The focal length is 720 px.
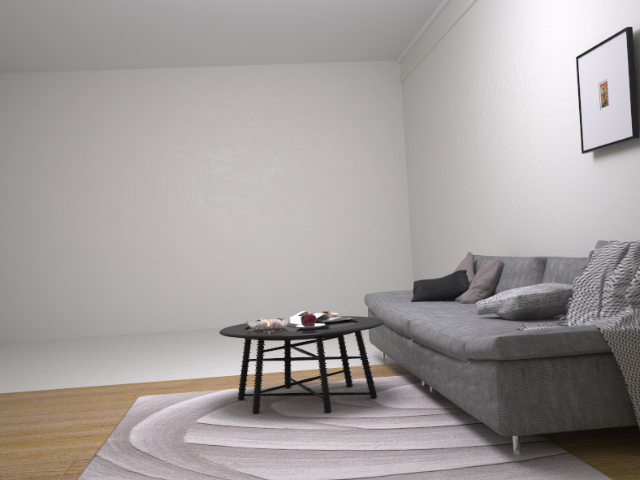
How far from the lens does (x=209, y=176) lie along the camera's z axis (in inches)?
348

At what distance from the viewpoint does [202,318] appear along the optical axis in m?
8.80

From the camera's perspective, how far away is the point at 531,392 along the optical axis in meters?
2.79

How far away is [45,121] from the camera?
866 cm

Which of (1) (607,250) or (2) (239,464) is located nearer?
(2) (239,464)

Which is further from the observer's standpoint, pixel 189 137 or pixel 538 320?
pixel 189 137

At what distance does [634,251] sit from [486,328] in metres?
0.72

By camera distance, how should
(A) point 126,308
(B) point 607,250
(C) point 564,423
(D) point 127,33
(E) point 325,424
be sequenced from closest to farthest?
(C) point 564,423 → (B) point 607,250 → (E) point 325,424 → (D) point 127,33 → (A) point 126,308

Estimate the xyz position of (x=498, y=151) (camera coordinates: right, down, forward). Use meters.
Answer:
(1.44, -0.72, 5.85)

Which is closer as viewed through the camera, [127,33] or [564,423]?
[564,423]

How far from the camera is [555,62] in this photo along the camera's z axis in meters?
4.71

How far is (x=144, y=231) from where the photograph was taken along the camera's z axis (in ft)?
28.7

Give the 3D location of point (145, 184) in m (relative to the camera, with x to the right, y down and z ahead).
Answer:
(-2.12, -0.67, 8.76)

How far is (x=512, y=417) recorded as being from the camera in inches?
109

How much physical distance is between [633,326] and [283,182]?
644cm

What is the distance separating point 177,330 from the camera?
8730 millimetres

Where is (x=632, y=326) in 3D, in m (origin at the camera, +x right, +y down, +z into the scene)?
(1.22, 0.34, 2.80)

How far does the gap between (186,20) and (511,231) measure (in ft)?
12.5

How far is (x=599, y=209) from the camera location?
4240 millimetres

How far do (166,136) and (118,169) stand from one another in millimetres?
700

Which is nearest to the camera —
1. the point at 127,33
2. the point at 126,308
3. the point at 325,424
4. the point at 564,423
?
the point at 564,423

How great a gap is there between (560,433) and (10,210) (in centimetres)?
732

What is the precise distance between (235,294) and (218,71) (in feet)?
9.02
